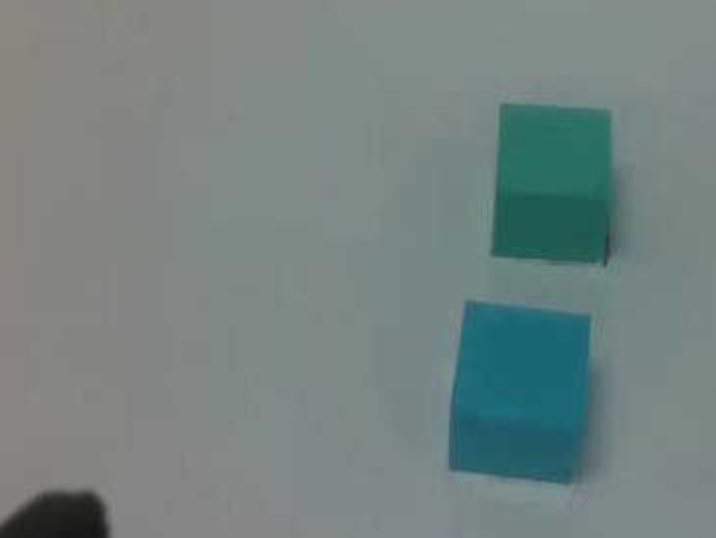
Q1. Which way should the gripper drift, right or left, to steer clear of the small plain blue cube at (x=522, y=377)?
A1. left

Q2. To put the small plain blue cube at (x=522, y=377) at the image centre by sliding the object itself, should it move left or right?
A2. left

